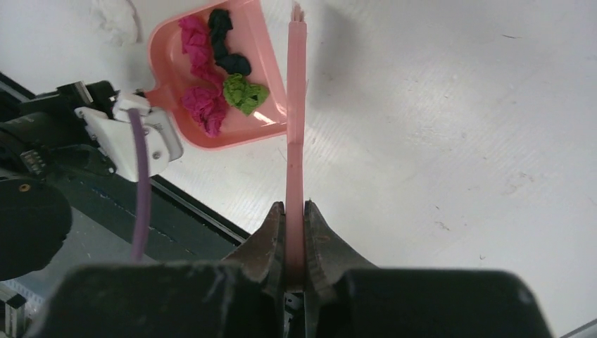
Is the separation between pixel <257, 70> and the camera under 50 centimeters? Yes.
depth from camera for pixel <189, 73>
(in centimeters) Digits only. 34.3
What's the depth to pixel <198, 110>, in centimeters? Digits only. 33.2
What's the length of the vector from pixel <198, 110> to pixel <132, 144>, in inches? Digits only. 4.6
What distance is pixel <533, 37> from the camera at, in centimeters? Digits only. 25.0
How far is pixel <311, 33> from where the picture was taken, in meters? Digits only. 0.294
